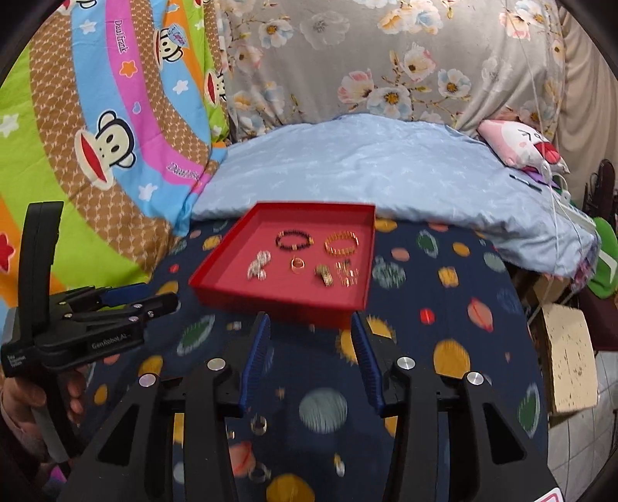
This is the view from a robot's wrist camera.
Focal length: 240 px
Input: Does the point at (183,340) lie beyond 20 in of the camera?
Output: no
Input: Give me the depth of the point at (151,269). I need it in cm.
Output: 43.5
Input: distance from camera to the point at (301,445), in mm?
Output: 181
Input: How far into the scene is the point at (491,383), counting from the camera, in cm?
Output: 18.8
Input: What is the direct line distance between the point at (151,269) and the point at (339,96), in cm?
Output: 106.5
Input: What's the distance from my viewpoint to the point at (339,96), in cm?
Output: 94.5
